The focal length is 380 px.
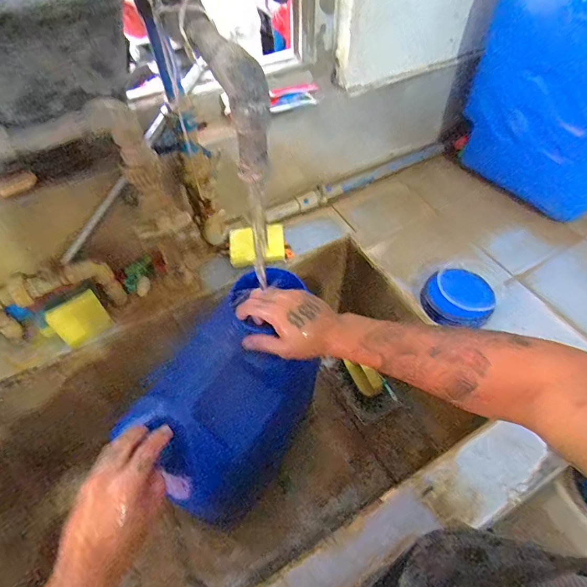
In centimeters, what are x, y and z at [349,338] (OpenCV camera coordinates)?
(6.7, 5.4, 46.1)

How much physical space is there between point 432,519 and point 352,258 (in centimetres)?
48.8

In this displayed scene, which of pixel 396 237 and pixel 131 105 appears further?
pixel 396 237

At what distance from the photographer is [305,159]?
78.0 centimetres

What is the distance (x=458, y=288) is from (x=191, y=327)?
498 mm

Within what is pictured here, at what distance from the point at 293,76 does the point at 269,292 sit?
444 mm

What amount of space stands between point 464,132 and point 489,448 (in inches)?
27.16

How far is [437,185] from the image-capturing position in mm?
856

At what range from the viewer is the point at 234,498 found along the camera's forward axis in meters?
0.725

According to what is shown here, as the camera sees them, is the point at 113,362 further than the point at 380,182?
No

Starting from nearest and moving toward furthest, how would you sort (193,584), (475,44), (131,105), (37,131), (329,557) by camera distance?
(37,131) → (329,557) → (131,105) → (193,584) → (475,44)

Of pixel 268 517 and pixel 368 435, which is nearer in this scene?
pixel 268 517

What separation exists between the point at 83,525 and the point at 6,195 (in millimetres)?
460

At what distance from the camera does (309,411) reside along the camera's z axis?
0.825m

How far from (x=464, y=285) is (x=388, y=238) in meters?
0.193

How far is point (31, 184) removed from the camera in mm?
560

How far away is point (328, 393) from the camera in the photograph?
0.846 metres

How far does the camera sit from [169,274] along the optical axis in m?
0.697

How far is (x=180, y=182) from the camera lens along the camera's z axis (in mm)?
658

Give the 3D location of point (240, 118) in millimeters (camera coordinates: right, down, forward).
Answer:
(-42, -139, 305)

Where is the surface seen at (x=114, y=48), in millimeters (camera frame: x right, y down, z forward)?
(-165, -226, 354)

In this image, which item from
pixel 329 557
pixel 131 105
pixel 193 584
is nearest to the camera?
pixel 329 557

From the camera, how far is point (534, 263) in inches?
29.99
